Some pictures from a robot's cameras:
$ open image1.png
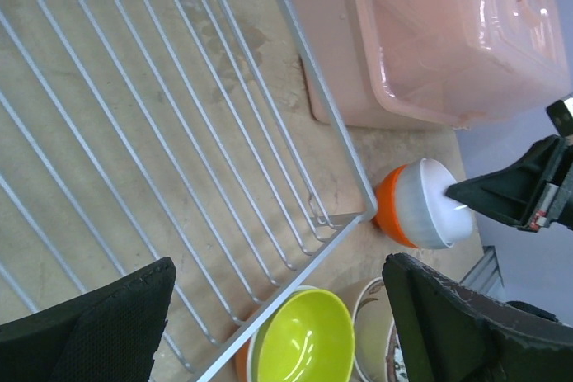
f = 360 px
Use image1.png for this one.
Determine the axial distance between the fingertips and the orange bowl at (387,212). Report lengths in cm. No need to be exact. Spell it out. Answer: twenty-one centimetres
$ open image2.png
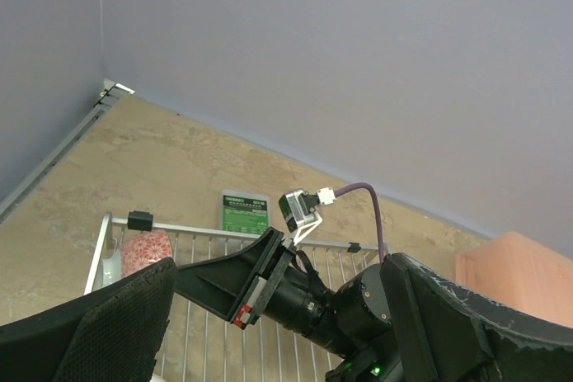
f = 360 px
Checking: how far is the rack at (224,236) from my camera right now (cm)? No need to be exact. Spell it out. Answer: fifty-two centimetres
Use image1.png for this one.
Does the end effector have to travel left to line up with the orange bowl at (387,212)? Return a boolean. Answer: false
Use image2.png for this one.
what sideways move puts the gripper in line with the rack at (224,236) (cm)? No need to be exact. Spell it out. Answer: left eleven centimetres
